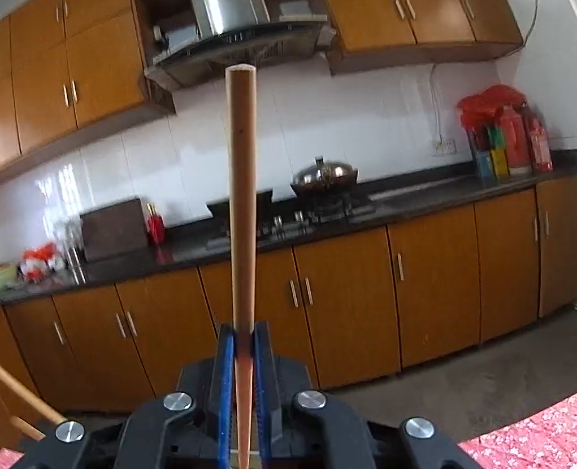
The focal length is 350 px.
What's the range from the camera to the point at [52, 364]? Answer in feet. ~4.7 feet
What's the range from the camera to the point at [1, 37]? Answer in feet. ~4.3 feet
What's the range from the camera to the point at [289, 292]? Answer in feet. ~4.5 feet
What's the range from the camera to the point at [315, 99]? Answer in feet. ~6.0 feet
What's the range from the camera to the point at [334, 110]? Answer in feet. ~6.0 feet
